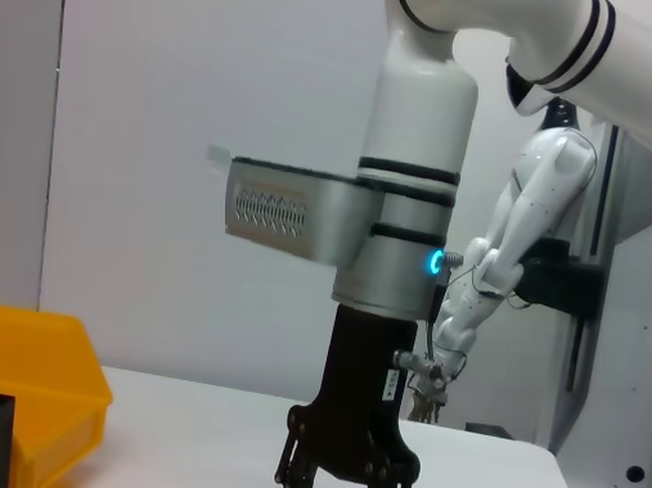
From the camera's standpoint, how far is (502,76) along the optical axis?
98.32 inches

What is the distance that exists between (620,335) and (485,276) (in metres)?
0.386

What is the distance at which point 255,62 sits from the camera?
0.879 m

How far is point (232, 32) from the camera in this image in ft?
2.875

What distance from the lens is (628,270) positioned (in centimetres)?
200.6

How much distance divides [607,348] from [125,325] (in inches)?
57.43

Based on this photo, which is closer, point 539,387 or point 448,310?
point 448,310

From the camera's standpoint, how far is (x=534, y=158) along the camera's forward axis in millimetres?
2033

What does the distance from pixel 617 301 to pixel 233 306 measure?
1.380m

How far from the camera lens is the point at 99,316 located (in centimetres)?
93.6

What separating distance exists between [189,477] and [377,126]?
344 mm

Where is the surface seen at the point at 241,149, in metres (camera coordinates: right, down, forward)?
(-0.097, -0.108, 0.895)

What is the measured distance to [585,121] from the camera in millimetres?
2216

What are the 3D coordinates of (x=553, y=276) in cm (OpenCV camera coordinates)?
(57.9, 8.5, 204.5)

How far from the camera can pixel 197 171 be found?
2.960ft

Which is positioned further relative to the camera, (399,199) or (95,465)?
(95,465)

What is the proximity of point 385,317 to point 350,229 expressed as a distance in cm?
5.7

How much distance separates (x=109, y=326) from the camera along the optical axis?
93.6cm

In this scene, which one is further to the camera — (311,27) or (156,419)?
(311,27)

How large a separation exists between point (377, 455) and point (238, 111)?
1.734ft

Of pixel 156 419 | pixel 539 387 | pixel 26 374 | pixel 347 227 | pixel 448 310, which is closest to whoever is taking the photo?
pixel 347 227

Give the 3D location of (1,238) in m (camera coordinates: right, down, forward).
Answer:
(-0.350, -0.006, 0.835)

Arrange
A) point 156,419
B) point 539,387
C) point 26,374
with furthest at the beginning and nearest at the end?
1. point 539,387
2. point 156,419
3. point 26,374
